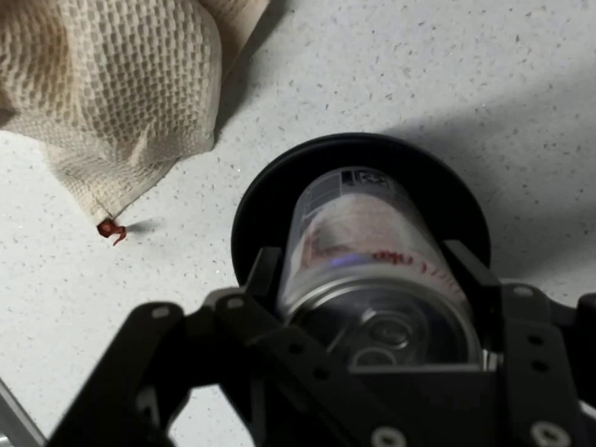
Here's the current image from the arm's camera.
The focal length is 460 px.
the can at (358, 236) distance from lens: 14.0 cm.
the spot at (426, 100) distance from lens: 24.5 cm.
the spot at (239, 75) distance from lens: 25.3 cm.
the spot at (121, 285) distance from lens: 32.0 cm.
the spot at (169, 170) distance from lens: 27.9 cm.
